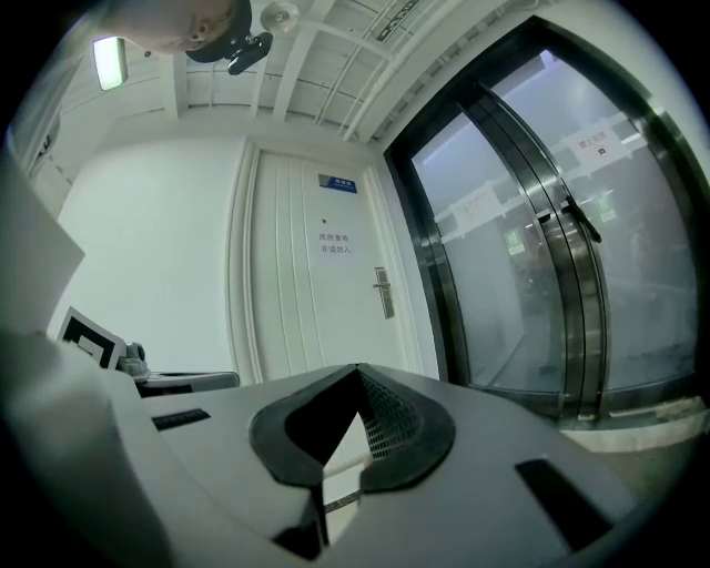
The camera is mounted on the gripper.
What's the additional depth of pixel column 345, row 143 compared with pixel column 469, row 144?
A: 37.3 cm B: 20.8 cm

A

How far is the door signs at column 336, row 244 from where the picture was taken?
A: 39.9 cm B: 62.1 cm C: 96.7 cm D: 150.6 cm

C

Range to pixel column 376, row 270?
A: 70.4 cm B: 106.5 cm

B

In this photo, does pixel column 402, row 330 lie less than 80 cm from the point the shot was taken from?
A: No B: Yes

A

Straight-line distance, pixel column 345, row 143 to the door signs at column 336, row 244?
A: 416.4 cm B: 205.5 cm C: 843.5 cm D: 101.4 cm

D

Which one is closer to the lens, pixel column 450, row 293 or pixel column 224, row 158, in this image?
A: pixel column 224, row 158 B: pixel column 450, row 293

A

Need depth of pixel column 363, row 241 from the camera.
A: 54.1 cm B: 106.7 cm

B

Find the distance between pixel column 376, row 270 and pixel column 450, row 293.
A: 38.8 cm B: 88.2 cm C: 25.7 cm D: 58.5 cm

D

